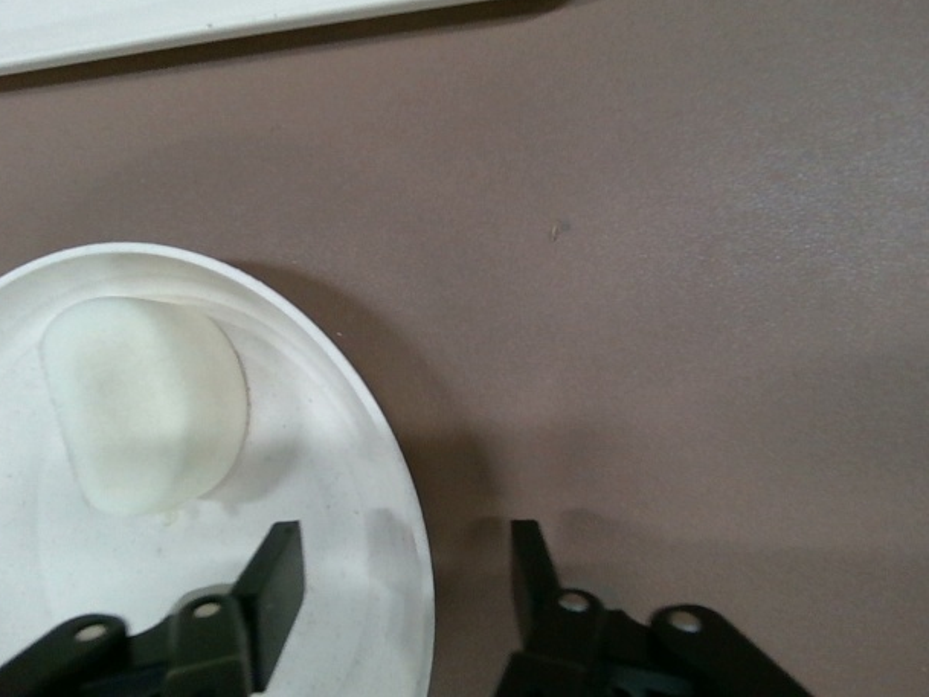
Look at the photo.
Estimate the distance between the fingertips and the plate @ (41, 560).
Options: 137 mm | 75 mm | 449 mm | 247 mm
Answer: 137 mm
